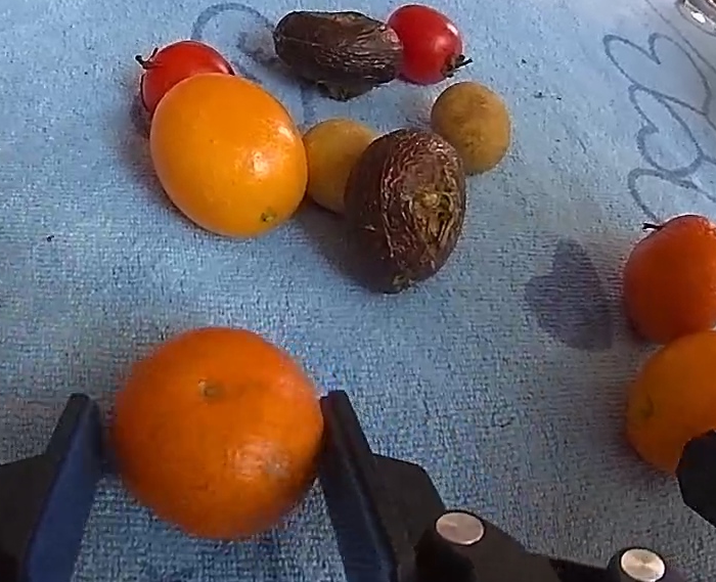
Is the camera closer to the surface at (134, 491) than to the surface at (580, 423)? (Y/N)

Y.

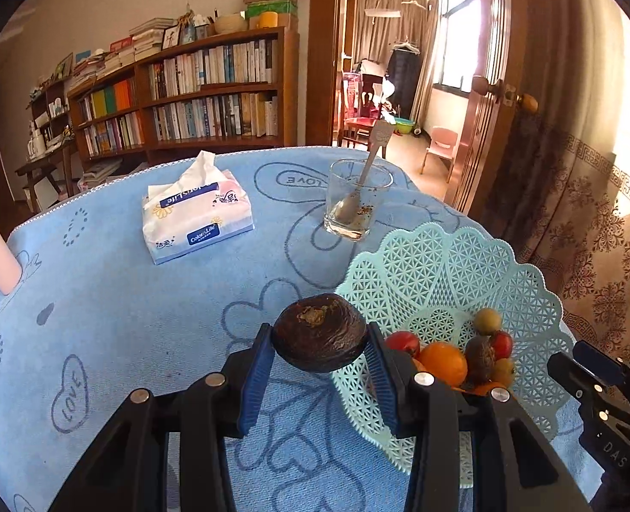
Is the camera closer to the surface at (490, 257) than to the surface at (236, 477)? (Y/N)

N.

